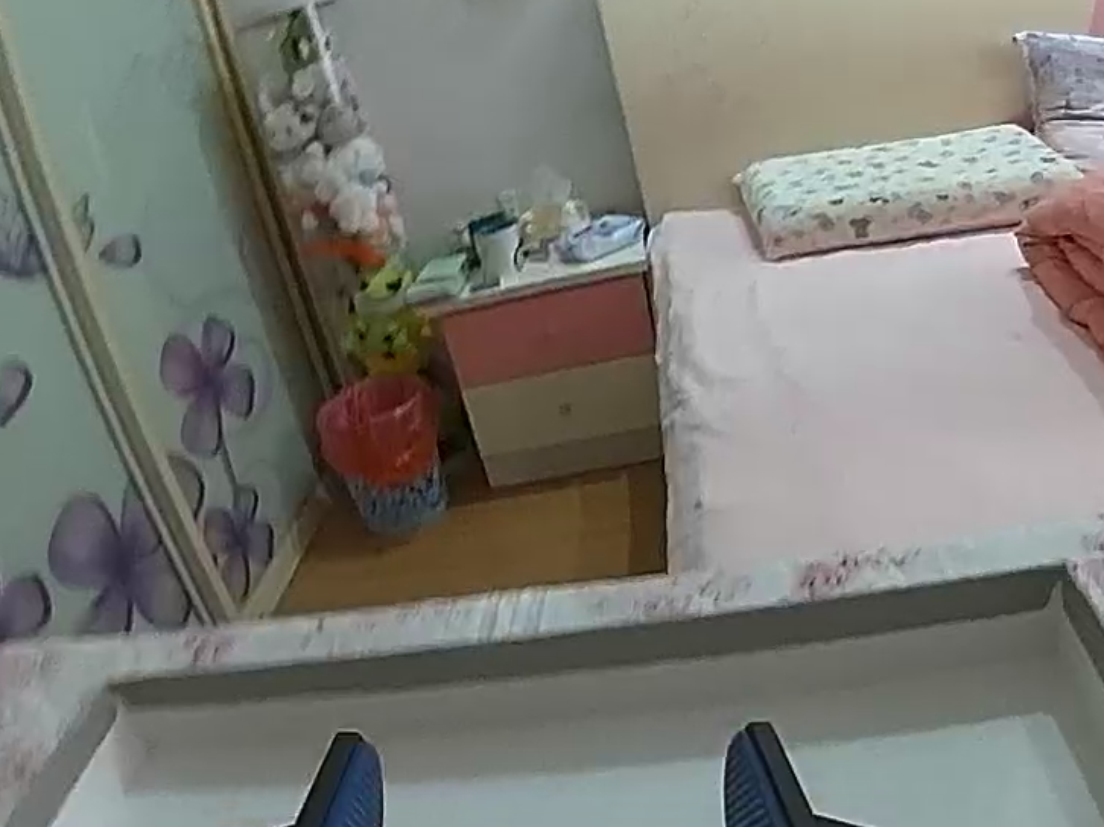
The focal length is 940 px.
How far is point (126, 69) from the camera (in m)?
1.584
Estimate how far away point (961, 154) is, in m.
1.656
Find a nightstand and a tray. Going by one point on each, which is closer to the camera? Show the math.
Nightstand: at (552, 354), depth ≈ 193.2 cm
Tray: at (975, 719), depth ≈ 24.5 cm
Depths: 24.5 < 193.2
Closer to the camera: tray
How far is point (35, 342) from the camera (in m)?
1.318
